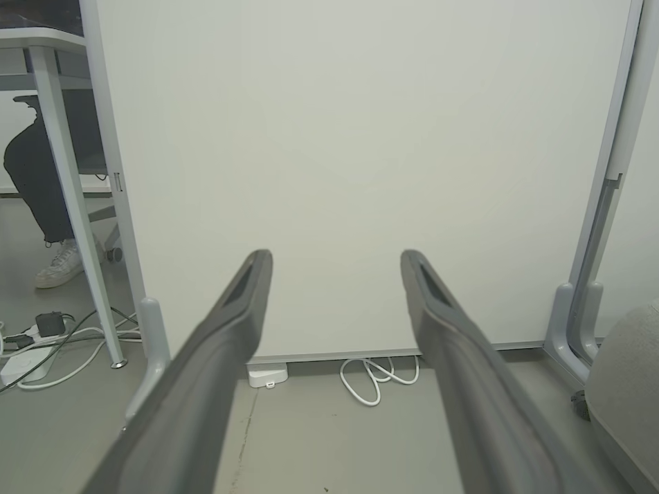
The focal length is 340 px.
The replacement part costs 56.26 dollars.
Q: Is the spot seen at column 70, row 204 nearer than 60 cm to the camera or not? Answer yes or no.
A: No
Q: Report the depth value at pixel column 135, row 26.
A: 56.2 cm
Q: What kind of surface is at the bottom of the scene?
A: It is a smooth grey floor.
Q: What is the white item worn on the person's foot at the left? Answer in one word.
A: Shoe
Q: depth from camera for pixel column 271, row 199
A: 67.7 cm
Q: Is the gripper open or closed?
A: It is open.
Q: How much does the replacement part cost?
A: The replacement part costs 56.26 dollars.
